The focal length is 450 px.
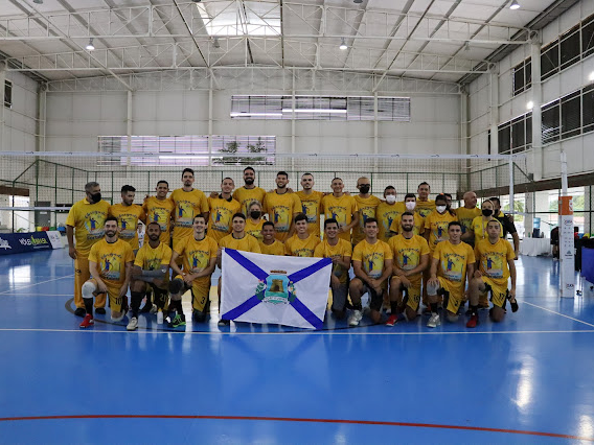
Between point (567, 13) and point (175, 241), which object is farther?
point (567, 13)

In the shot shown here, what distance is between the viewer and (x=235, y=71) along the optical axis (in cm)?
2703

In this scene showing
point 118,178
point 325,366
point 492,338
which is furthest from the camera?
point 118,178

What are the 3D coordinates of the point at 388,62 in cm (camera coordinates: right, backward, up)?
(505, -2498, 887)

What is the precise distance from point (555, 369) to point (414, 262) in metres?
2.37

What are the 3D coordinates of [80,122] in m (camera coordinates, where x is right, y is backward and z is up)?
(-13.22, -27.62, 6.08)

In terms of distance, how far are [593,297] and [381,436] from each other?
23.8 feet

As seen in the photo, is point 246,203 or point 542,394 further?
point 246,203

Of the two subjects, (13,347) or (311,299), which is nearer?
(13,347)

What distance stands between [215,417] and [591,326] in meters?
5.33

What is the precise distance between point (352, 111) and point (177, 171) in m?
11.0

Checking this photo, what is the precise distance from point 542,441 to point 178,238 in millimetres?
5405

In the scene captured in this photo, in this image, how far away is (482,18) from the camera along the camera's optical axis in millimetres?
19761

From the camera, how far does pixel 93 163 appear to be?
26303 mm

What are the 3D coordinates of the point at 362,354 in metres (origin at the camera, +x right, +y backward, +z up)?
(0.69, -4.76, -1.39)

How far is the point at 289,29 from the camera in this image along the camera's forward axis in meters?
22.7

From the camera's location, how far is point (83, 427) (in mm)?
3073

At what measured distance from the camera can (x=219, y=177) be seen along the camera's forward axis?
2418cm

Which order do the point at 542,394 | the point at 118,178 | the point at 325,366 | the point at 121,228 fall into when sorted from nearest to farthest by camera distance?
1. the point at 542,394
2. the point at 325,366
3. the point at 121,228
4. the point at 118,178

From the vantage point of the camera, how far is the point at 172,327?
589 cm

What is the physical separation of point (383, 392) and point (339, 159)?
69.4 feet

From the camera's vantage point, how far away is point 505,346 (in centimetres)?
512

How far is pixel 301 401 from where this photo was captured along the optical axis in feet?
11.6
